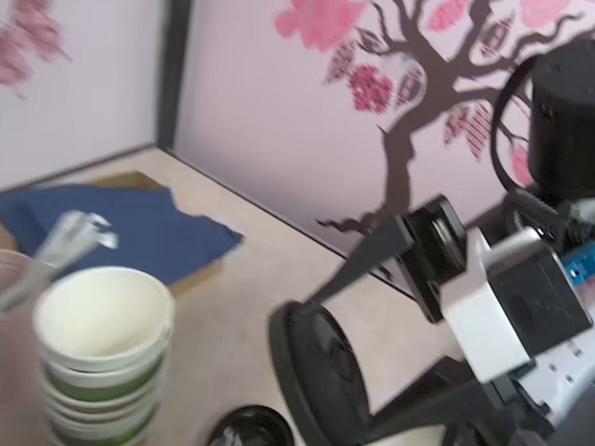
From where the picture was taken, the spot at pixel <94, 323> is about 15 inches away.
Of the two, the lid at <320, 375> and the spot at pixel <529, 362>, the one nearest the camera is the spot at pixel <529, 362>.
The spot at pixel <77, 89> sits 33 inches from the camera.
The spot at pixel <358, 18> has a depth from the camera of 29 inches.
The spot at pixel <50, 400> lies at roughly 14 inches from the camera.
The spot at pixel <77, 89> lies at a distance from the lid at <320, 375> of about 31 inches.
The spot at pixel <107, 28> lies at roughly 32 inches from the camera.
